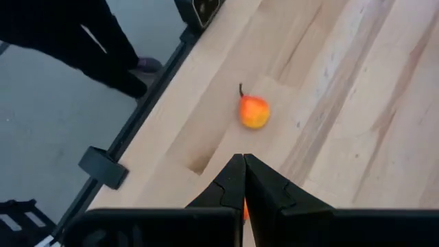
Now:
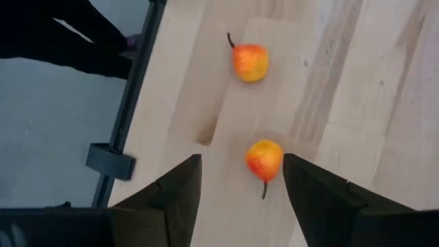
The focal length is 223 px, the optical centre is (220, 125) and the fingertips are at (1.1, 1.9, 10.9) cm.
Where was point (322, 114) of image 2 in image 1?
[304, 170]
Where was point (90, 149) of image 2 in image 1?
[87, 151]
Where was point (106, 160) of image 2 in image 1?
[100, 165]
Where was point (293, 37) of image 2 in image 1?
[292, 100]
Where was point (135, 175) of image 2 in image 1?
[123, 186]
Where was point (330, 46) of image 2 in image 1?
[320, 116]
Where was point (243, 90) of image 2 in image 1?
[242, 132]
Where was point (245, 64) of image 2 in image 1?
[249, 113]
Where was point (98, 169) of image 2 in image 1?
[89, 171]
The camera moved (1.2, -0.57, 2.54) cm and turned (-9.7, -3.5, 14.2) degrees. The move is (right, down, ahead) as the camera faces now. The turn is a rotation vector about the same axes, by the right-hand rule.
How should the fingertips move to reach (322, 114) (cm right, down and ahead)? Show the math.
In image 1: (304, 170)
Lens distortion: small
With the camera's turn undone = (304, 170) rotated by (9.7, 3.5, -14.2) degrees = (323, 109)
Disparity in y = 109 - 114 = -5 px, too small to triangulate
Estimated depth: about 18.9 cm
Right of the camera = (x - centre x) * depth / focal length = (322 - 220) * 18.9 / 223 = 8.6 cm
Down from the camera = (y - centre y) * depth / focal length = (114 - 125) * 18.9 / 223 = -0.9 cm
From the fingertips = (right, down, depth) - fingertips = (8.6, -0.9, 18.9) - (1.1, 1.9, 10.9) = (7.5, -2.8, 8.0) cm
Would closing now pinch that exact spot? no
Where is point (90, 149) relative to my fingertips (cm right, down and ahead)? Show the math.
In image 1: (87, 151)
Lens distortion: small
With the camera's turn undone = (87, 151) rotated by (9.7, 3.5, -14.2) degrees = (112, 142)
Disparity in x = 112 - 90 = 22 px
Pixels from centre = 112 - 220 = -108 px
Depth = (focal length * move right - pixels from centre * move ahead) / disparity = (223 * 1.2 - (-108) * 2.54) / 22 = (267.6 - (-274.32)) / 22 = 541.92 / 22 = 24.6 cm
Right of the camera: about -14.5 cm
Down from the camera: about 2.7 cm
From the fingertips = (right, down, depth) - fingertips = (-14.5, 2.7, 24.6) - (1.1, 1.9, 10.9) = (-15.6, 0.8, 13.7) cm
Would closing now pinch that exact spot? no
